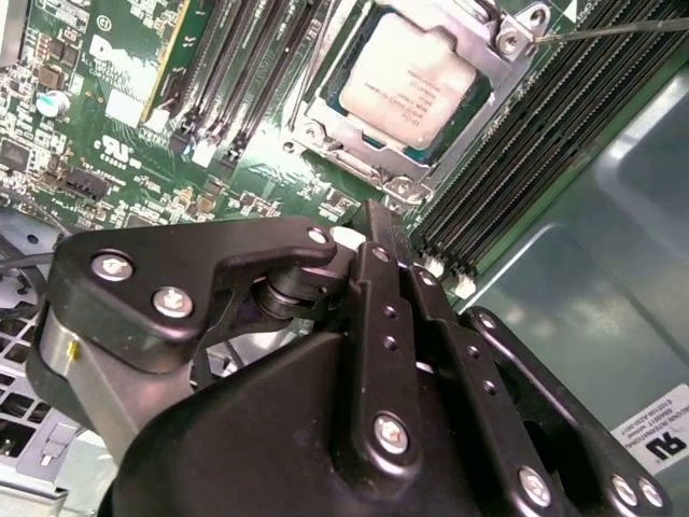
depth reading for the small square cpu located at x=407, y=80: 167 millimetres
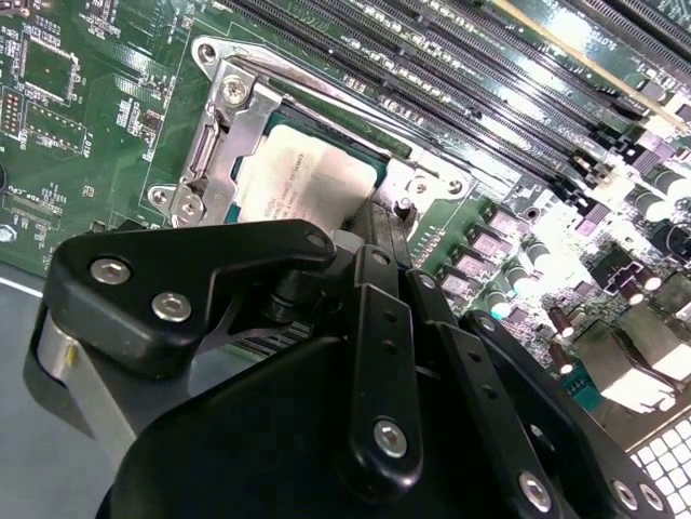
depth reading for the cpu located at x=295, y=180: 149 millimetres
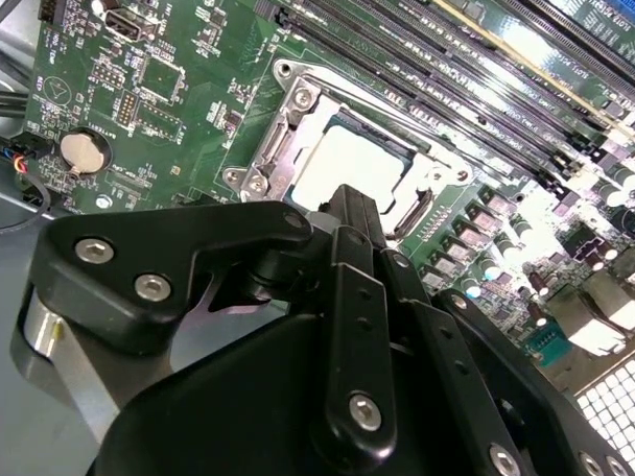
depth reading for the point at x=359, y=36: 165 millimetres
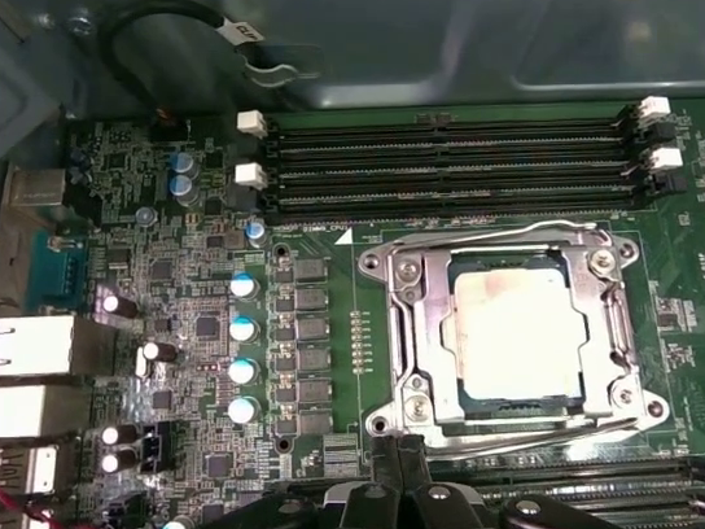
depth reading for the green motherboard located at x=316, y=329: 176 millimetres
